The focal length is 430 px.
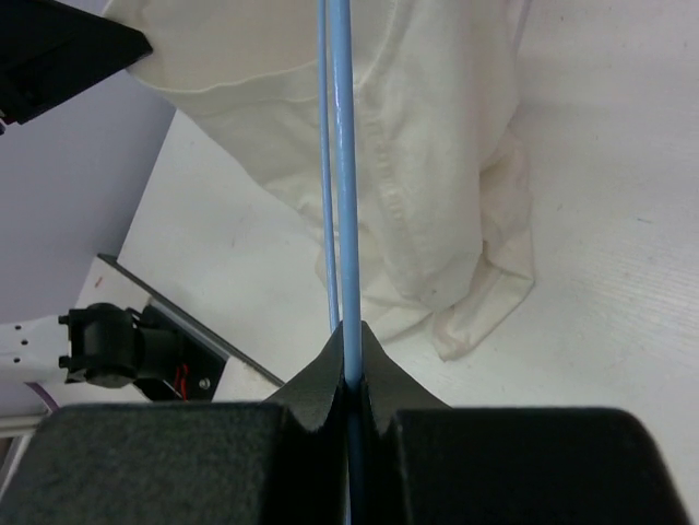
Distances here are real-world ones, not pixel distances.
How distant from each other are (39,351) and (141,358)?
0.105m

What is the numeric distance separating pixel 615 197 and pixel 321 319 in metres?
0.304

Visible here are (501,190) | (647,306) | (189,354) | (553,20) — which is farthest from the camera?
(189,354)

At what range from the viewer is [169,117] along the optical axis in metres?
0.767

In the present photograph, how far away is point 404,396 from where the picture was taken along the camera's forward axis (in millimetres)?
83

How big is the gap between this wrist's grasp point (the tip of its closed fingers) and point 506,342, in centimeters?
25.9

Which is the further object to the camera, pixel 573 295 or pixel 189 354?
pixel 189 354

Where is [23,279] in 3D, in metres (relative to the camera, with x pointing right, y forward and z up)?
(-0.530, 0.672, -0.016)

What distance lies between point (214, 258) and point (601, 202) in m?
0.469

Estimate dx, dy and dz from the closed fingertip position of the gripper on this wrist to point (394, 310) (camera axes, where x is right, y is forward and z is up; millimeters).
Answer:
(36, 255, -20)

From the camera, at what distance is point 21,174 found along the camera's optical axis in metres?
0.626

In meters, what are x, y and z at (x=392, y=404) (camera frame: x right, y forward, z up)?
(0.006, 0.079, -0.025)

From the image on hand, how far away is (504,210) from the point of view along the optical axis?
376mm

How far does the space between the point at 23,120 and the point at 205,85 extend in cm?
9.8

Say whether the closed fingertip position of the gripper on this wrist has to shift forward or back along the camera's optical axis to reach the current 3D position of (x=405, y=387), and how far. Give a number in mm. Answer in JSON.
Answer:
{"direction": "back", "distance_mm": 61}

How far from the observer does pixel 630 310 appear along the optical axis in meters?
0.326

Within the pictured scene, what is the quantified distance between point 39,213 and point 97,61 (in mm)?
553

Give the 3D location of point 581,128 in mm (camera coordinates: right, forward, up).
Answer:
(195, 371, 123)

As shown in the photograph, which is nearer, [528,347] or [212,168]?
[528,347]

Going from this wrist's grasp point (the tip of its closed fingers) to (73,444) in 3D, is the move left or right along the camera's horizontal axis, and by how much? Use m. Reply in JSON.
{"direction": "left", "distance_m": 0.020}

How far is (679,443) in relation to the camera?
29.6cm

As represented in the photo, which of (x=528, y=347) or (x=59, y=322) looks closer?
(x=528, y=347)

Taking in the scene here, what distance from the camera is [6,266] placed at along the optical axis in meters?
0.648

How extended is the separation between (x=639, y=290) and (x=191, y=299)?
53.0 centimetres

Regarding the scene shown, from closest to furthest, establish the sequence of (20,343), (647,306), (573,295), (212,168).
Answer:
(647,306) < (573,295) < (20,343) < (212,168)

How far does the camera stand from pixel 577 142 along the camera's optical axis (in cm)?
37.1

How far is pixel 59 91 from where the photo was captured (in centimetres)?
22.2
